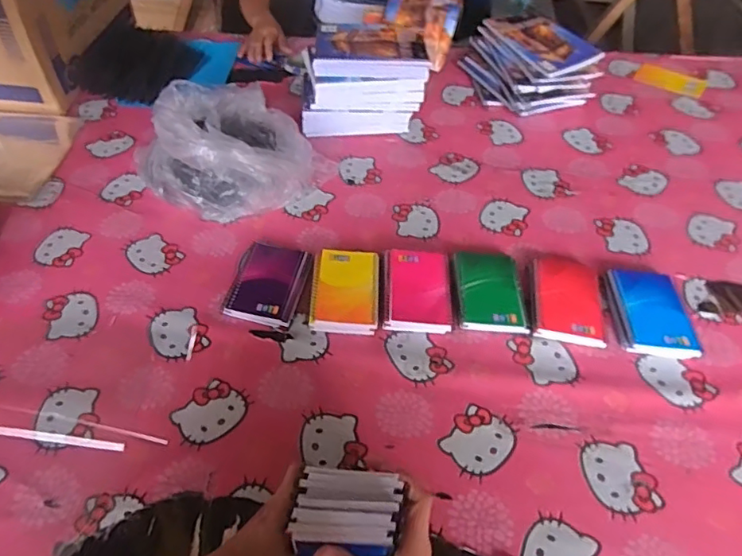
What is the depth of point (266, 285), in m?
0.773
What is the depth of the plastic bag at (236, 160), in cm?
91.0
